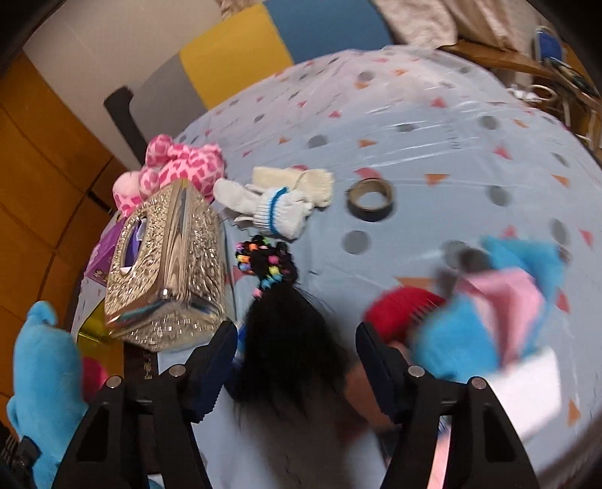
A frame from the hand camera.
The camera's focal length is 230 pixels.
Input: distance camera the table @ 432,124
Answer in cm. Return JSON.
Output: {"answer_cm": 24.8}
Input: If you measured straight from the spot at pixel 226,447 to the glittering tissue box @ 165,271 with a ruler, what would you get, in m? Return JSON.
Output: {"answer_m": 0.172}
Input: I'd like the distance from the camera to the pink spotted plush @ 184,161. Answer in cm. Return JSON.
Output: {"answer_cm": 29.1}
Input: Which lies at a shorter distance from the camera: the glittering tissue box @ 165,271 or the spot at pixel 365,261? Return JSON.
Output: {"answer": "glittering tissue box @ 165,271"}
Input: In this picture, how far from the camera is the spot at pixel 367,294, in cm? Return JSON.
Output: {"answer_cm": 19.2}
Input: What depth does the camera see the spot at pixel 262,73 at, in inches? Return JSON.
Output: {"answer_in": 24.0}
